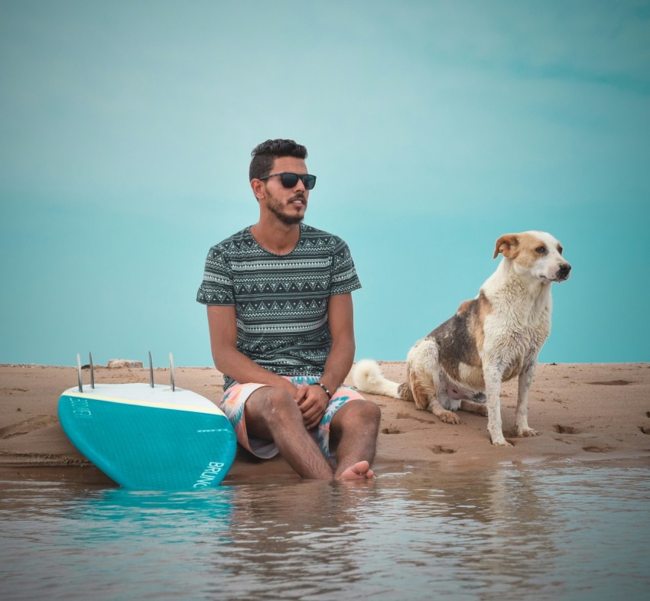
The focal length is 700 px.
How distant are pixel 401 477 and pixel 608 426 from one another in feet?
8.72

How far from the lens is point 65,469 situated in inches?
174

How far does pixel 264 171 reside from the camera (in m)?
4.45

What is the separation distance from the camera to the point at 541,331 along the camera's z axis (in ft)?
18.4

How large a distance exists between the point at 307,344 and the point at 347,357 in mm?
295

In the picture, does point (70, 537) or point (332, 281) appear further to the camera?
point (332, 281)

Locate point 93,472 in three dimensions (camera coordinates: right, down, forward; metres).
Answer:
(-1.46, 1.08, 4.41)

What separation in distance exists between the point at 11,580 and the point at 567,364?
11.6m

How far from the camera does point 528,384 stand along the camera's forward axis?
566cm

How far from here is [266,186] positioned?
14.5 feet

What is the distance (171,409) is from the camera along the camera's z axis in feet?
13.7

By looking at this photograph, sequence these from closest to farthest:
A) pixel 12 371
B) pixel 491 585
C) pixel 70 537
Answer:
pixel 491 585 < pixel 70 537 < pixel 12 371

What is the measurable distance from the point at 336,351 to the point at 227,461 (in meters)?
0.95

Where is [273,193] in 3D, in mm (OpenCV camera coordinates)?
(-324, -669, 4383)

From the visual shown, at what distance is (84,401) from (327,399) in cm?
150

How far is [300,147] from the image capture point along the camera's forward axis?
4.48 m

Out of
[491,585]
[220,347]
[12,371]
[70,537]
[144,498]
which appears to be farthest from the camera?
[12,371]

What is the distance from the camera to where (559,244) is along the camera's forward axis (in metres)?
5.46

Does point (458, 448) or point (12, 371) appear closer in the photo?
point (458, 448)

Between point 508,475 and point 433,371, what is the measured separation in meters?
2.15

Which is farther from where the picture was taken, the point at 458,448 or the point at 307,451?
the point at 458,448

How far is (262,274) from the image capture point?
4430mm

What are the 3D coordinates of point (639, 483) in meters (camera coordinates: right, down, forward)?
(1.67, 0.97, 3.70)
